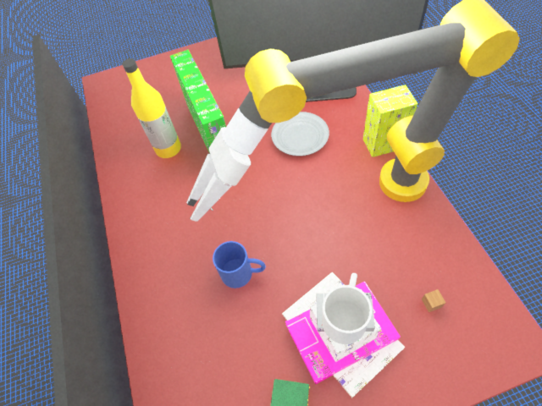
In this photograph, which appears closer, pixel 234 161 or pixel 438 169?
pixel 234 161

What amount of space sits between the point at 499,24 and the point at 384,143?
17.24 inches

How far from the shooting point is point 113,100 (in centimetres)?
131.7

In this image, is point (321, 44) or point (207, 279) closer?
point (207, 279)

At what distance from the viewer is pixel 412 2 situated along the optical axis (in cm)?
106.1

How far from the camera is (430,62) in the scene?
2.309 ft

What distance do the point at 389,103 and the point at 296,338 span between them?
0.579 meters

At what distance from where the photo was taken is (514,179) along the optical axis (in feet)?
6.860

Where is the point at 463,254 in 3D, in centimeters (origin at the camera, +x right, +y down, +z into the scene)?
(44.0, 11.7, 94.5)

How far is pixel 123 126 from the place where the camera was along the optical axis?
1.252 metres

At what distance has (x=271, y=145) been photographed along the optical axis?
1.162 m

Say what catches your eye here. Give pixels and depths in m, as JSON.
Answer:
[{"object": "block", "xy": [433, 300], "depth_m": 0.864}, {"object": "box", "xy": [386, 117], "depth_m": 0.987}, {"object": "mug", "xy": [233, 260], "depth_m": 0.982}]

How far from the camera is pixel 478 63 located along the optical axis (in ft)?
2.274

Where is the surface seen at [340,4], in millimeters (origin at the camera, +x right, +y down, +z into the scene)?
(177, -510, 1061)

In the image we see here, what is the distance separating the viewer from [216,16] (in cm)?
108.0

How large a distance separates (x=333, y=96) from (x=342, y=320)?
0.718 metres

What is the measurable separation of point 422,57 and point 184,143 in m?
0.713
